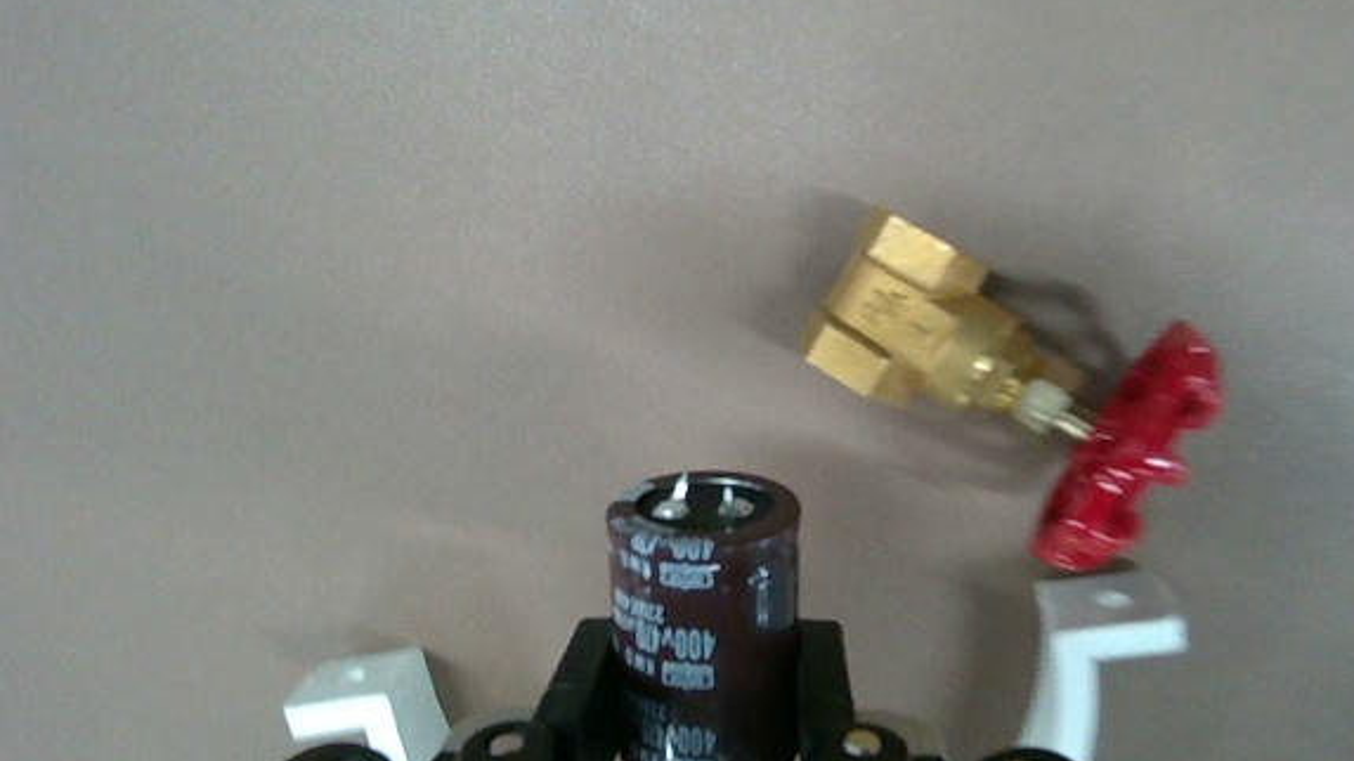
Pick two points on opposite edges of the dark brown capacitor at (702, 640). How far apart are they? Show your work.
Physical span ~ 2.9 cm
Edge pixels: (613, 640), (797, 640)
Apparent span = 797 - 613 = 184 px
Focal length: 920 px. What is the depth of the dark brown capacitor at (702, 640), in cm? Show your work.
Depth = focal length * physical span / apparent span = 920 * 2.9 / 184 = 14.5 cm
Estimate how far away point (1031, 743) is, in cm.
20.5
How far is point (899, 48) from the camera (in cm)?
19.0
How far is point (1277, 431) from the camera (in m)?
0.197
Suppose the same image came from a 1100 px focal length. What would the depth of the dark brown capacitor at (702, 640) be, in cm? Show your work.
Depth = focal length * physical span / apparent span = 1100 * 2.9 / 184 = 17.3 cm
